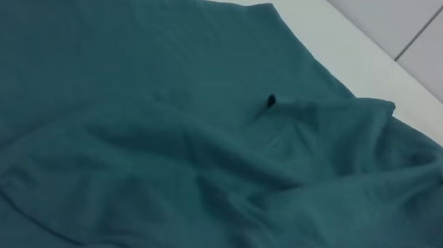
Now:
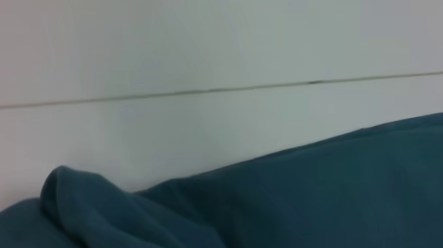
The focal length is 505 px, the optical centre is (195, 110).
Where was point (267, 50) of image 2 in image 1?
out of view
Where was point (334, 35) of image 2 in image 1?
out of view
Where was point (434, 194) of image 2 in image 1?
[225, 37]
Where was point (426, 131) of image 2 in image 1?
[222, 7]
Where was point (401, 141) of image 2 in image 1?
[204, 8]
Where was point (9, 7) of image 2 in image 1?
out of view
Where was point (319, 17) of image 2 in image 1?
out of view
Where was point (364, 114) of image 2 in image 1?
out of view
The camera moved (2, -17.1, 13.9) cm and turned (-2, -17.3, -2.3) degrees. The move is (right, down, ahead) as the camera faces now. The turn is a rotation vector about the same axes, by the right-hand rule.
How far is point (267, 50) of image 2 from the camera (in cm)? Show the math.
Match in image 1: out of view, so can't triangulate
Depth by eye ≈ 48.2 cm
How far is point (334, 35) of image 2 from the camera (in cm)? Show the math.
Match in image 1: out of view, so can't triangulate
Depth by eye ≈ 54.7 cm
